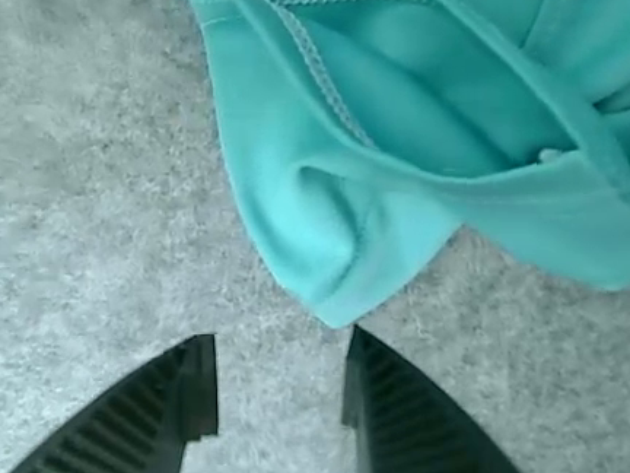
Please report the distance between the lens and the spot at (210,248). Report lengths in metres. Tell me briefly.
The camera is separated from the spot at (210,248) by 0.195 metres.
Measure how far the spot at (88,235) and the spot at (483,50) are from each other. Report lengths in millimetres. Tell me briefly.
The Euclidean distance from the spot at (88,235) to the spot at (483,50) measures 120 millimetres.
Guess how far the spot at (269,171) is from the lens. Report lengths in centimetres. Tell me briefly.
The spot at (269,171) sits 16.9 centimetres from the camera.
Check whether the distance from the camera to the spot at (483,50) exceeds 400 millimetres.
no
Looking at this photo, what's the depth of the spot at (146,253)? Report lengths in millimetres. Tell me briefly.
The distance between the lens and the spot at (146,253) is 194 millimetres.
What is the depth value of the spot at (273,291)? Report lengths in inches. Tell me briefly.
Measured from the camera, the spot at (273,291) is 7.9 inches away.
